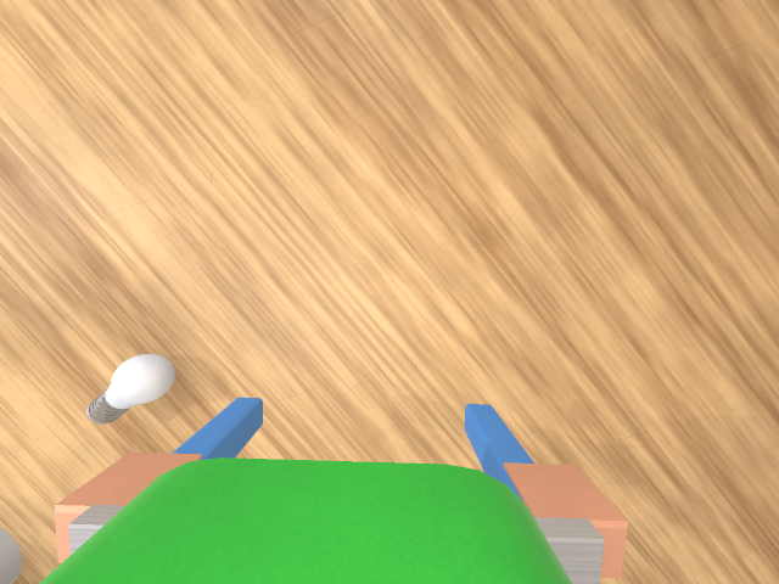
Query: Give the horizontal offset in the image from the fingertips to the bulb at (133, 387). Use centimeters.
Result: 12.6 cm left
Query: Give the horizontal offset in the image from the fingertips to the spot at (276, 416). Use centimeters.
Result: 6.0 cm left
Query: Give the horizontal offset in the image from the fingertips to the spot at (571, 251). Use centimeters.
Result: 11.5 cm right
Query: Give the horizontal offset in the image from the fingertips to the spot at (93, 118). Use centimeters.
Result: 15.9 cm left
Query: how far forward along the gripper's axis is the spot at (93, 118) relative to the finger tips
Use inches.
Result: 1.8 in
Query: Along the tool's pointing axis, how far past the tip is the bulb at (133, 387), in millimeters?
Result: 21 mm
